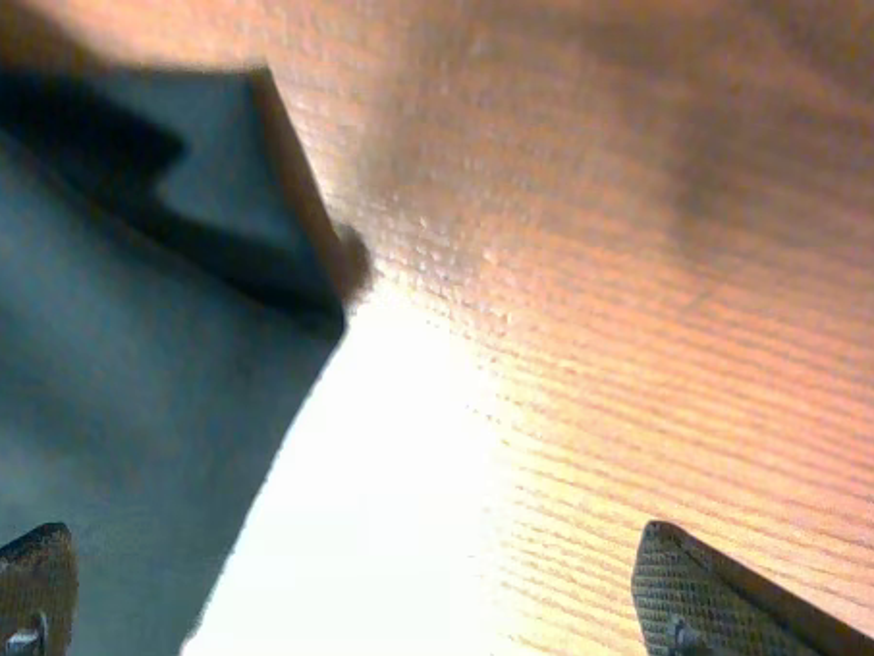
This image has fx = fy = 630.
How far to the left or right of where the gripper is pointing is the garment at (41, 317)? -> About 8.1cm to the left.
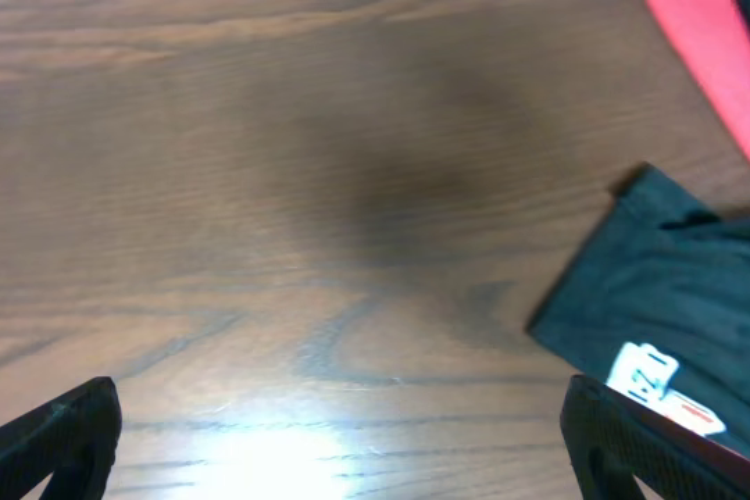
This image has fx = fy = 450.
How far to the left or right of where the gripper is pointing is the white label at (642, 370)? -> About 16.4cm to the right.
